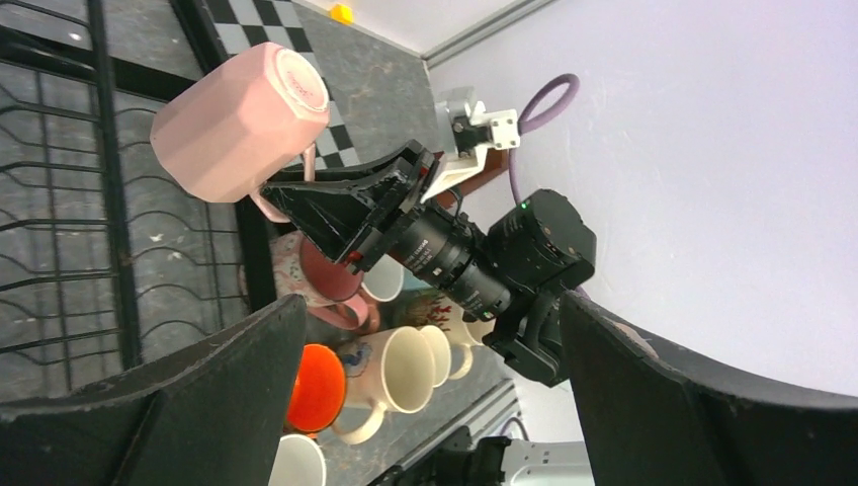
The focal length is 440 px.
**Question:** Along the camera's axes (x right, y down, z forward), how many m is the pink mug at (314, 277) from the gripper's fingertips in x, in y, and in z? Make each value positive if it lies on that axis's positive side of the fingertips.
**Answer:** (-0.120, 0.015, 0.287)

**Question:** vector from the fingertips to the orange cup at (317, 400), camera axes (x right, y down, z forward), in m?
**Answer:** (-0.127, 0.151, 0.323)

